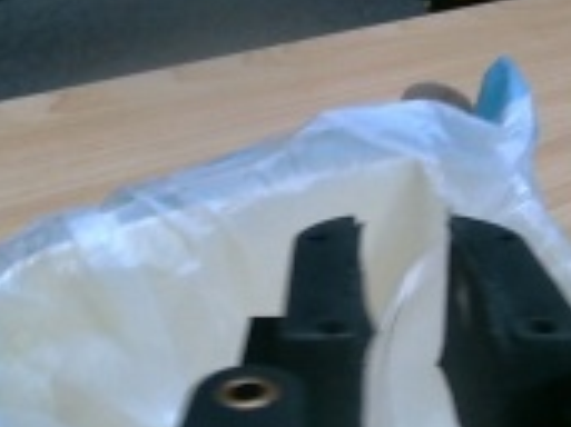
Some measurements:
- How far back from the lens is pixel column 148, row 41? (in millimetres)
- 1455 millimetres
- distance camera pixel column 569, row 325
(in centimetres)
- 7.8 centimetres
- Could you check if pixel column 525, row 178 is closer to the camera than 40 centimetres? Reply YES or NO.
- YES
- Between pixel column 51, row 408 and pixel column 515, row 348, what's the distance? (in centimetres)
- 13.9 centimetres
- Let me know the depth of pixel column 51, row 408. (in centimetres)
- 18.2 centimetres
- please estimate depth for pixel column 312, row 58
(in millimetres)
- 472 millimetres
